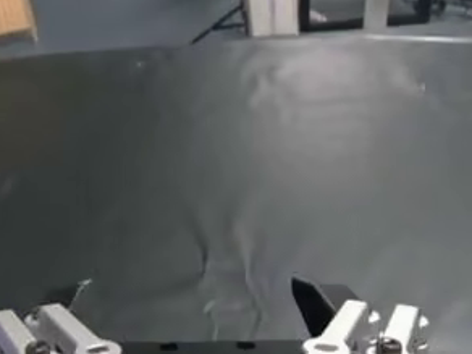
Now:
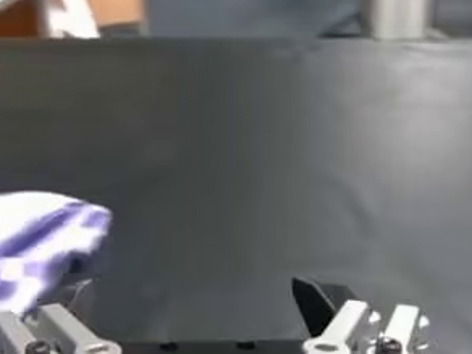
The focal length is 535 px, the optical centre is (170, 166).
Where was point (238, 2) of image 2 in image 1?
[129, 0]
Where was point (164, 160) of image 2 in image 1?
[8, 194]
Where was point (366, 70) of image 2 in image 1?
[215, 73]
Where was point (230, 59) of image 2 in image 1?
[84, 73]
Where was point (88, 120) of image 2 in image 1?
out of view
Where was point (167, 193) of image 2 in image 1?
[8, 230]
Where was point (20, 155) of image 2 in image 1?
out of view
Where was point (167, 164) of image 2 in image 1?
[11, 197]
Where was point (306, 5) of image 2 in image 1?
out of view
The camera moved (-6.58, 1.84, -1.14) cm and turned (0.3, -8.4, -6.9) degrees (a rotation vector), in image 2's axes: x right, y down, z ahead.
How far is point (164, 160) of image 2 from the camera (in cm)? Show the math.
Match in image 1: (8, 194)
Lens distortion: small
Corrected for the turn = (8, 194) rotated by (-0.3, 8.4, 6.9) degrees = (88, 181)
Parallax in x = 88 - 164 = -76 px
Pixels from centre = 88 - 170 = -82 px
Depth = (focal length * move right - pixels from centre * move ahead) / parallax = (535 * (-6.58) - (-82) * (-1.14)) / (-76) = (-3520.3 - 93.48) / (-76) = -3613.78 / (-76) = 47.5 cm
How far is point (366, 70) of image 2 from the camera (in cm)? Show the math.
Match in image 1: (215, 73)
Lens distortion: small
Corrected for the turn = (215, 73) rotated by (-0.3, 8.4, 6.9) degrees = (306, 85)
Parallax in x = 306 - 366 = -60 px
Pixels from centre = 306 - 170 = 136 px
Depth = (focal length * move right - pixels from centre * move ahead) / parallax = (535 * (-6.58) - 136 * (-1.14)) / (-60) = (-3520.3 - (-155.04)) / (-60) = -3365.26 / (-60) = 56.1 cm
